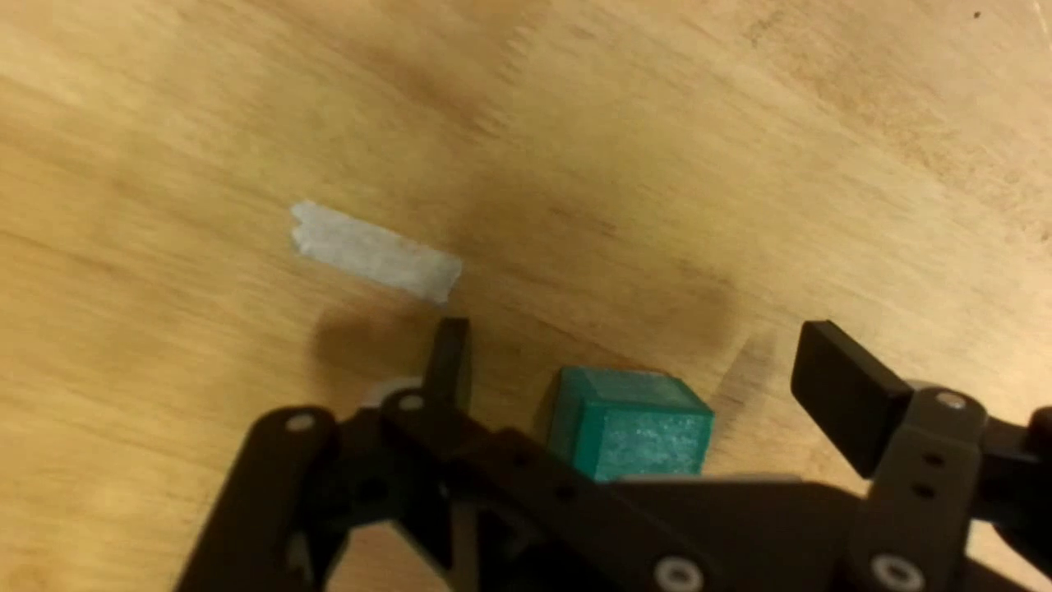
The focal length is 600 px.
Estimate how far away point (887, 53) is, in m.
0.161
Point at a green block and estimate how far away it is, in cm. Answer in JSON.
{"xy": [641, 423], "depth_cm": 14.8}
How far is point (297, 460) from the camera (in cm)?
9.5
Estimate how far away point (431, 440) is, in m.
0.102
